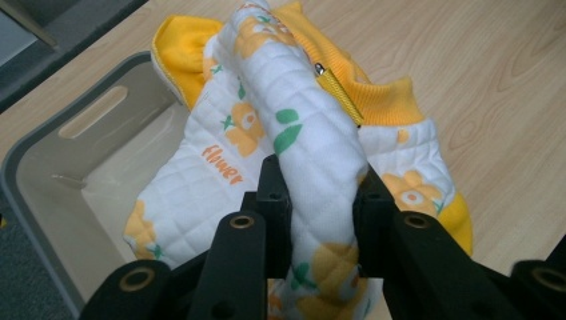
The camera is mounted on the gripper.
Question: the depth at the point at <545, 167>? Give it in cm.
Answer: The depth is 30.7 cm.

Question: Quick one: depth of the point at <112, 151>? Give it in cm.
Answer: Maybe 35.8 cm.

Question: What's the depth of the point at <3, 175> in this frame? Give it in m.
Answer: Maybe 0.268 m.

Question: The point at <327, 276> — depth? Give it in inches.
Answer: Estimated at 3.2 in.

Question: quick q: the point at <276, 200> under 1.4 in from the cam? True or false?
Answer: False.

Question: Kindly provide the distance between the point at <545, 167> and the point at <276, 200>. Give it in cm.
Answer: About 36.3 cm, straight-line.

